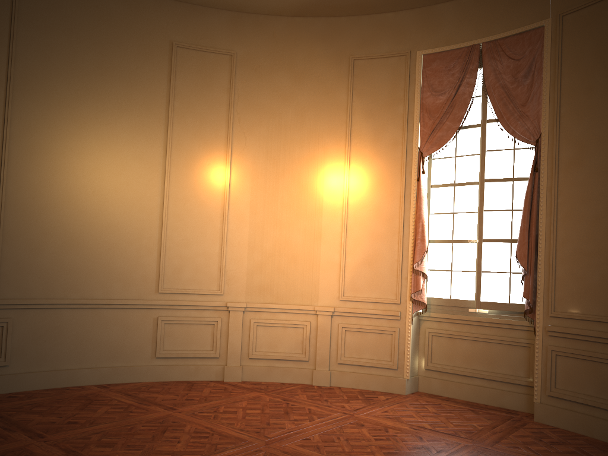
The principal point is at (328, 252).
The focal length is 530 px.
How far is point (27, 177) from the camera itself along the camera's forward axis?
511cm

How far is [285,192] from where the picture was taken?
6109mm

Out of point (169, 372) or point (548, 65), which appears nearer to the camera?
point (548, 65)

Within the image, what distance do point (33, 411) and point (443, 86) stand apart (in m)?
5.01

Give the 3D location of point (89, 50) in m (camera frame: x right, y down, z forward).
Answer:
(-2.49, -2.10, 5.49)

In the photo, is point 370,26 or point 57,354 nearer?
point 57,354

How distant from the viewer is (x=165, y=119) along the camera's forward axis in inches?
231

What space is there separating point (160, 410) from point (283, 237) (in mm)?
2346

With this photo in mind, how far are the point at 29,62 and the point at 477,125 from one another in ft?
14.9

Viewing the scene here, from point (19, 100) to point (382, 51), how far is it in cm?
379

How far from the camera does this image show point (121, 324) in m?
5.64

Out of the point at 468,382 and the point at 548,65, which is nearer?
the point at 548,65

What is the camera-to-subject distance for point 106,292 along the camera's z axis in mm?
5570

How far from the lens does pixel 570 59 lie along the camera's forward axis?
4.79m

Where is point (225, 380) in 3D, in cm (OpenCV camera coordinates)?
(-115, 144, 591)

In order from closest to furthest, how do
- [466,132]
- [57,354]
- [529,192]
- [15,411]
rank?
1. [15,411]
2. [529,192]
3. [57,354]
4. [466,132]

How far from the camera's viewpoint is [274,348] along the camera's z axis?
19.8 feet

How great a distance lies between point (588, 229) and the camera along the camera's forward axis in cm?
456

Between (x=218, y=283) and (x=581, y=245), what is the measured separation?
3.76 meters

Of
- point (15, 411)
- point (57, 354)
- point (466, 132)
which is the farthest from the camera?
point (466, 132)

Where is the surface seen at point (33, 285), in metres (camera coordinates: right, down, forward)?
(-2.89, 0.32, 5.16)

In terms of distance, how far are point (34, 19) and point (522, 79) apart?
15.7ft

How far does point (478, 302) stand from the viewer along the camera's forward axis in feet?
17.7
